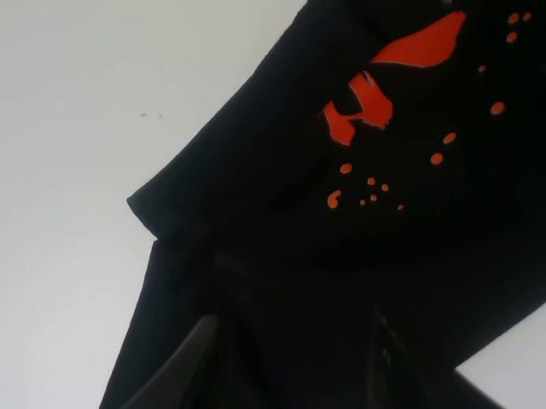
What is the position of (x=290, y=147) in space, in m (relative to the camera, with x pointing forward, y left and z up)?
(0.238, -0.008, 0.025)

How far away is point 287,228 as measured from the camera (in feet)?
0.800

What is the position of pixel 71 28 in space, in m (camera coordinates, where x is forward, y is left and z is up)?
(0.266, 0.102, 0.088)

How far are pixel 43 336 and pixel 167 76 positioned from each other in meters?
0.162

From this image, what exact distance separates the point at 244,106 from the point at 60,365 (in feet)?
0.591

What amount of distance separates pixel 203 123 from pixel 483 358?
0.551 feet

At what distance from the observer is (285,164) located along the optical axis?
23.8 cm

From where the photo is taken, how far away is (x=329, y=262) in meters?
0.240

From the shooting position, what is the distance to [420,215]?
228 mm

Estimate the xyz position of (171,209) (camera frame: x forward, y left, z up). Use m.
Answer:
(0.255, 0.049, -0.004)

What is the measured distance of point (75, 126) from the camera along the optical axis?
272 mm

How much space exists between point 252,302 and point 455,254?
0.095 metres

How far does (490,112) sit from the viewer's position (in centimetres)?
21.4

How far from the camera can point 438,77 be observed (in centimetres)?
21.9

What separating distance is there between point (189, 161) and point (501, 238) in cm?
14.4

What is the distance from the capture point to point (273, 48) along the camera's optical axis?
0.238 metres

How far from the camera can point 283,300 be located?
9.61 inches

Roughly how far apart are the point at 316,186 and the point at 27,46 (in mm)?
170
